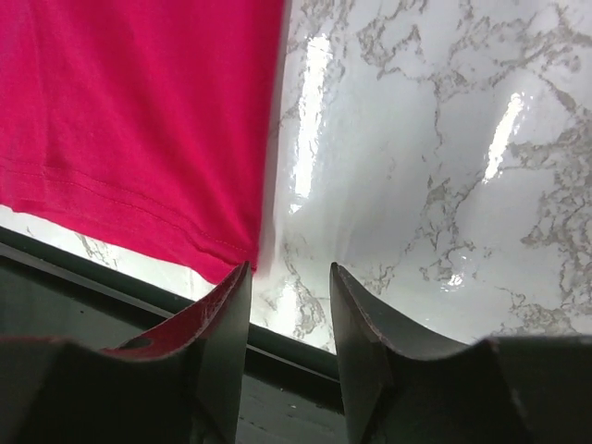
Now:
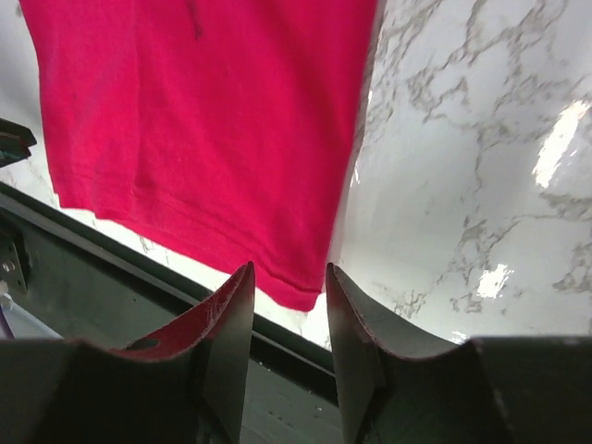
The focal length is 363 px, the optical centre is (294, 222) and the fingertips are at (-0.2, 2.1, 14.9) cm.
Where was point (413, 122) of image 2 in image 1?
[367, 79]
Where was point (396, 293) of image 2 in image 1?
[363, 269]
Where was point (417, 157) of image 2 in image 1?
[374, 117]
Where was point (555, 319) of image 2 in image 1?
[526, 277]
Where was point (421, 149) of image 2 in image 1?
[377, 108]
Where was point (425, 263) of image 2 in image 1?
[391, 232]
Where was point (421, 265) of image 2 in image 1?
[387, 235]
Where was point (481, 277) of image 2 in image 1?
[449, 240]
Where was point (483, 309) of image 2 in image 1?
[453, 275]
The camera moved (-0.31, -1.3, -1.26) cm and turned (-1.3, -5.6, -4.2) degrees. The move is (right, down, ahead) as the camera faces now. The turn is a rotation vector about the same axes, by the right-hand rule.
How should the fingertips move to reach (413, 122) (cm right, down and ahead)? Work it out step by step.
In image 1: (367, 79)
Lens distortion: small
Without the rotation = (367, 79) rotated by (1.3, 5.6, 4.2) degrees = (417, 73)
Disparity in y = 73 − 122 = -49 px
Pixels from centre = 73 − 222 = -149 px
Depth = (focal length × move down − pixels from centre × move ahead) / disparity = (363 × (-1.3) − (-149) × (-1.26)) / (-49) = (-471.9 − 187.74) / (-49) = -659.64 / (-49) = 13.5 cm
Right of the camera = (x − centre x) × depth / focal length = (413 − 294) × 13.5 / 363 = 4.4 cm
Down from the camera = (y − centre y) × depth / focal length = (122 − 222) × 13.5 / 363 = -3.7 cm
Offset = (right, down, depth) − fingertips = (4.4, -3.7, 13.5) − (-0.2, 2.1, 14.9) = (4.6, -5.8, -1.4) cm
If I closed now, would that point be between the fingertips? no
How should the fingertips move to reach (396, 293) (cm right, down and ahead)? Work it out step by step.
In image 1: (363, 269)
Lens distortion: small
Without the rotation = (363, 269) rotated by (1.3, 5.6, 4.2) degrees = (397, 268)
Disparity in y = 268 − 293 = -25 px
Pixels from centre = 268 − 222 = 46 px
Depth = (focal length × move down − pixels from centre × move ahead) / disparity = (363 × (-1.3) − 46 × (-1.26)) / (-25) = (-471.9 − (-57.96)) / (-25) = -413.94 / (-25) = 16.6 cm
Right of the camera = (x − centre x) × depth / focal length = (396 − 294) × 16.6 / 363 = 4.7 cm
Down from the camera = (y − centre y) × depth / focal length = (293 − 222) × 16.6 / 363 = 3.2 cm
Offset = (right, down, depth) − fingertips = (4.7, 3.2, 16.6) − (-0.2, 2.1, 14.9) = (4.9, 1.1, 1.7) cm
If I closed now, would that point be between the fingertips? no
